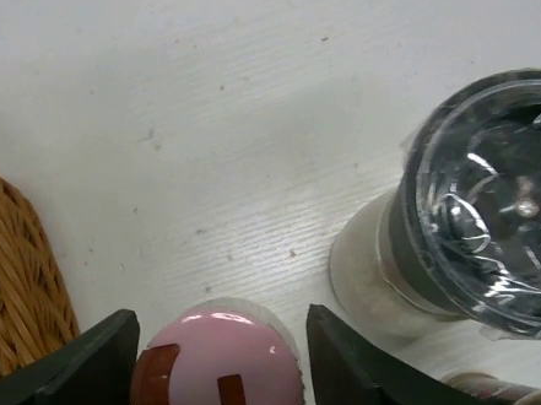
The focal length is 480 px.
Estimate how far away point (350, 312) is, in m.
0.224
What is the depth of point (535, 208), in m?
0.109
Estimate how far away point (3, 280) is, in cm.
17.9
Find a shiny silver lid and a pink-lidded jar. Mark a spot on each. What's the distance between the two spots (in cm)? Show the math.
Shiny silver lid: at (514, 189), depth ~ 11.0 cm
Pink-lidded jar: at (217, 387), depth ~ 12.5 cm
Gap across the image ~ 8.5 cm
Depth gap = 12.5 - 11.0 = 1.5 cm
Straight-line distance = sqrt(gap across the image**2 + depth gap**2) = sqrt(8.5**2 + 1.5**2) = 8.6 cm
